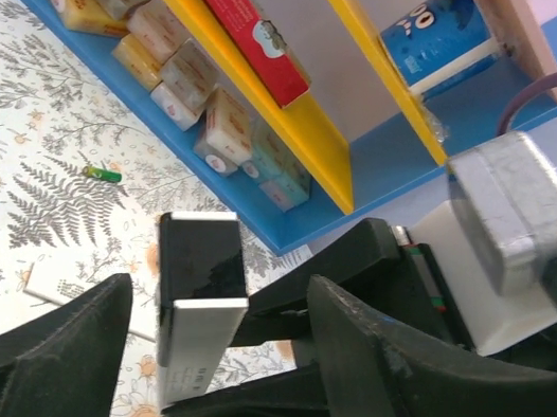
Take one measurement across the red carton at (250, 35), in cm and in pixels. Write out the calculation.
True size ≈ 4.6 cm
Opposite edges: (237, 45), (269, 22)
Size in the image = √((269 - 237)² + (45 - 22)²) = 39 px
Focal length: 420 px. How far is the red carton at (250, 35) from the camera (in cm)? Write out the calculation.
Depth = focal length × true size / size in the image = 420 × 4.6 / 39 = 49.5 cm
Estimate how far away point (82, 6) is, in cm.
49.3
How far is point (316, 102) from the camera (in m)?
0.69
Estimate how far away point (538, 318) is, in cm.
13.8
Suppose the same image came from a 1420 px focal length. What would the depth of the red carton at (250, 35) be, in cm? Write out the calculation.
Depth = focal length × true size / size in the image = 1420 × 4.6 / 39 = 167.5 cm
